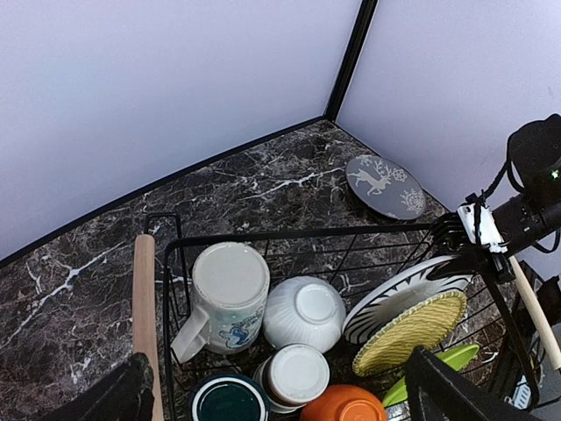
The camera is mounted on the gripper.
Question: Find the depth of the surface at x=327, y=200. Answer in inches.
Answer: Roughly 24.2 in from the viewpoint.

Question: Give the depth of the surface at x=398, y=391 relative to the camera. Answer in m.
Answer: Somewhere near 0.296 m.

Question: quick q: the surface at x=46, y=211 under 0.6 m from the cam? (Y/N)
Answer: Y.

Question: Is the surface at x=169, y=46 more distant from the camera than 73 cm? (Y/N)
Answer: N.

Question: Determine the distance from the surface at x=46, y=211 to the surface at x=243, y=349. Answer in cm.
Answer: Around 40.1 cm, point to point.

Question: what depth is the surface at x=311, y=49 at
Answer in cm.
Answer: About 64.8 cm from the camera.

